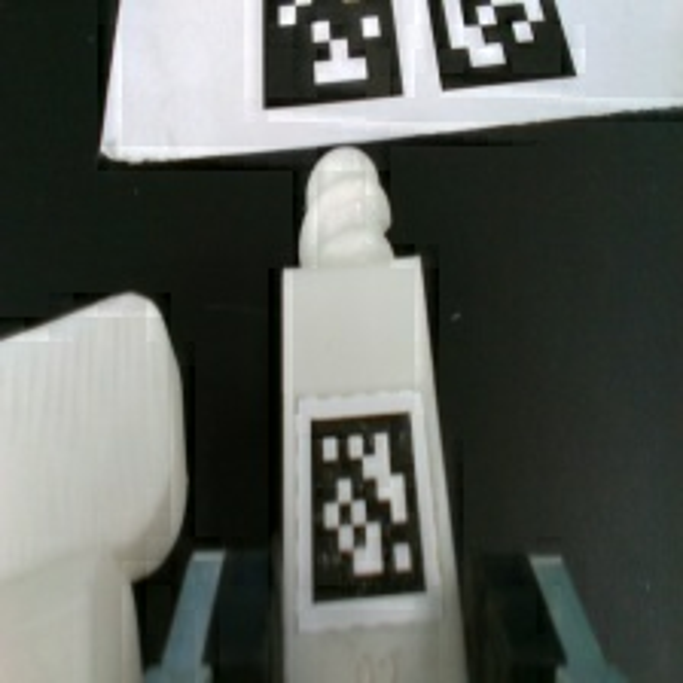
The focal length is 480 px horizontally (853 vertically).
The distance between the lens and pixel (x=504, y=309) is 13.9 centimeters.
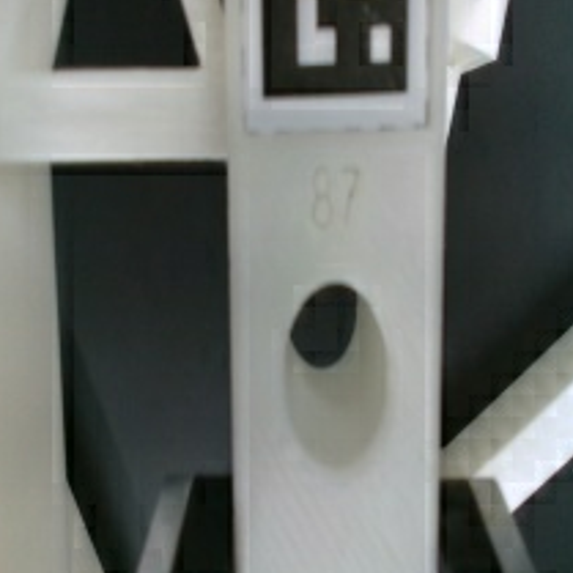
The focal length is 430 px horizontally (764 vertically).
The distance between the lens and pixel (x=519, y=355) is 24.5 centimeters.
